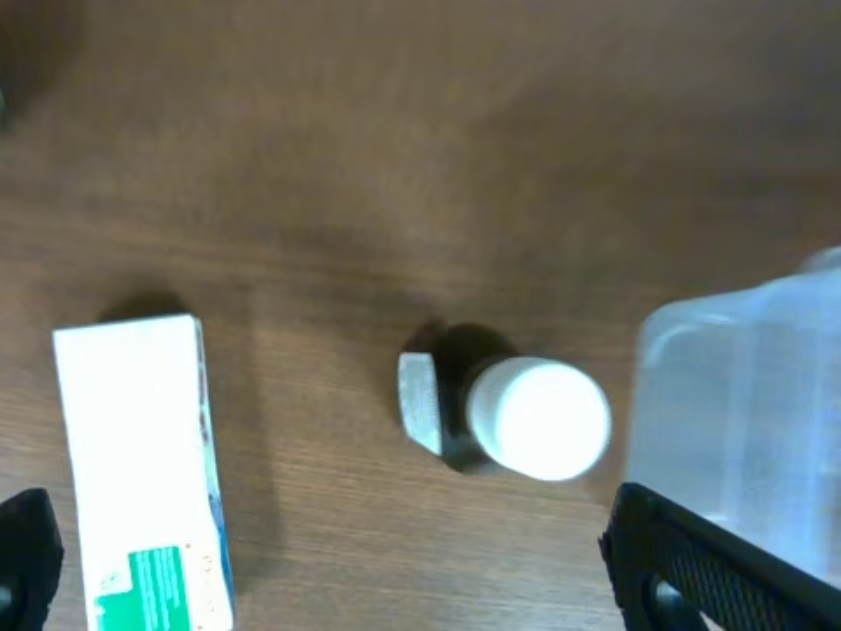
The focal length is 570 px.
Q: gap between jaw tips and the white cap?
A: The white cap is 2.7 inches away.
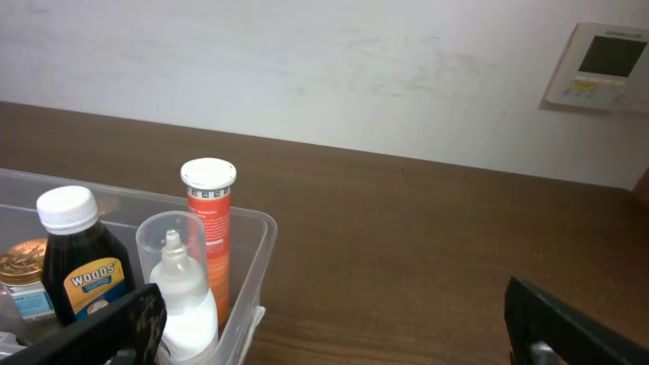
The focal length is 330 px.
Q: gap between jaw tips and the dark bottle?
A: The dark bottle is 8.3 inches away.
